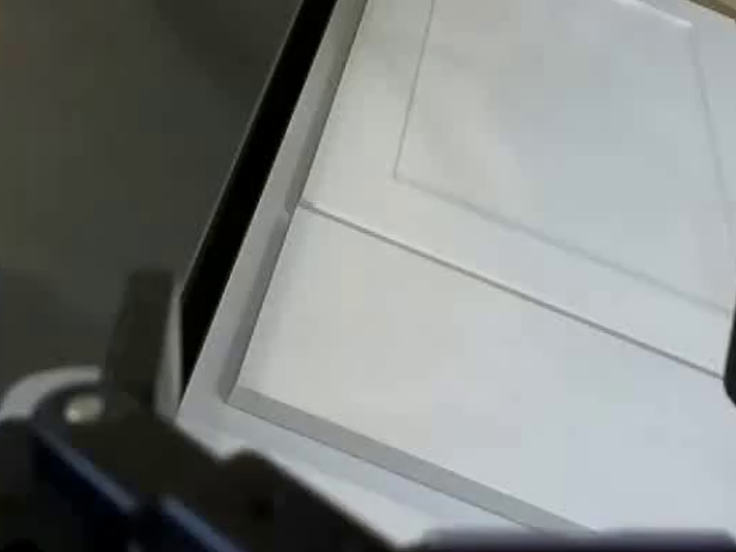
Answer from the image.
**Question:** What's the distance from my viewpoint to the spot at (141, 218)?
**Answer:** Approximately 0.438 meters.

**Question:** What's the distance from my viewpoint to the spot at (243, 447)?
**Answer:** Approximately 0.520 meters.

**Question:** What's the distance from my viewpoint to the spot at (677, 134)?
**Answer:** Approximately 0.937 meters.

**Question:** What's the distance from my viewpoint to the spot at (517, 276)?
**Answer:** Approximately 0.704 meters.

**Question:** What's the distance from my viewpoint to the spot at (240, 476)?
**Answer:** Approximately 0.097 meters.

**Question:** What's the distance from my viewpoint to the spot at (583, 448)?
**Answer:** Approximately 0.613 meters.

